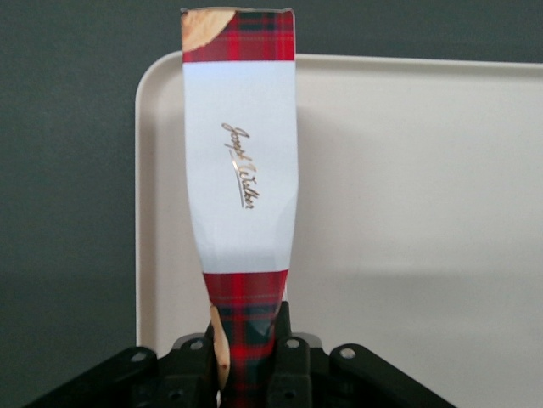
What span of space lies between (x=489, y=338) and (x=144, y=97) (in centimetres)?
29.0

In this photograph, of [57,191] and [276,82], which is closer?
[276,82]

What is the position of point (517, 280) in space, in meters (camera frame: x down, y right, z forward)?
(0.052, 0.176, 0.235)

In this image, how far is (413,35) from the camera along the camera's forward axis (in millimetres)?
225

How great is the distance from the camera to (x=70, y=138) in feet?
0.700

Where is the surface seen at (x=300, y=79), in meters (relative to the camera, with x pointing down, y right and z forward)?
(-0.086, 0.018, 0.220)

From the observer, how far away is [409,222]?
0.750 ft

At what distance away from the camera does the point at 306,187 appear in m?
0.223

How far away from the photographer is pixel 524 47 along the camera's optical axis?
0.754ft

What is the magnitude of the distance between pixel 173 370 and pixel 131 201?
14.4 centimetres

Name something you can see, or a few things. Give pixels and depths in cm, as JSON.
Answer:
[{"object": "pale pink tray", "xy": [407, 213], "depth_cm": 22.8}, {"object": "red cookie box", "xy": [242, 195], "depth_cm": 11.1}]

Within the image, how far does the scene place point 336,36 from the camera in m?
0.222

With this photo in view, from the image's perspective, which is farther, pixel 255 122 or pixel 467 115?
pixel 467 115

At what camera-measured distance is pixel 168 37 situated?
0.215m

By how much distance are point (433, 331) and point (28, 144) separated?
0.993ft

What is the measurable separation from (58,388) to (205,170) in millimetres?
77

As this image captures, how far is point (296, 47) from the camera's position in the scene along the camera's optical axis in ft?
0.723
